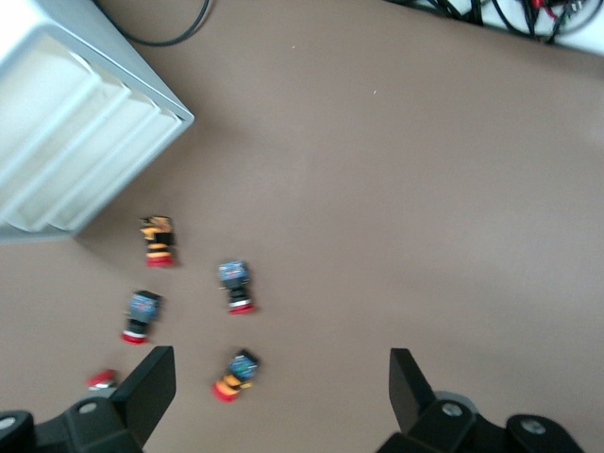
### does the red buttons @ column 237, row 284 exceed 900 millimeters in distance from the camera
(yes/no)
no

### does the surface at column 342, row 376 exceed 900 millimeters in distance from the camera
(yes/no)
no

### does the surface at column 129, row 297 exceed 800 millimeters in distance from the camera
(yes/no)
no

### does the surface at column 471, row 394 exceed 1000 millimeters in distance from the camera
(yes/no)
no

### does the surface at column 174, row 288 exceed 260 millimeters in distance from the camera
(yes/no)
yes

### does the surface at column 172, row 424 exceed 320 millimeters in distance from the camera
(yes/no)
yes

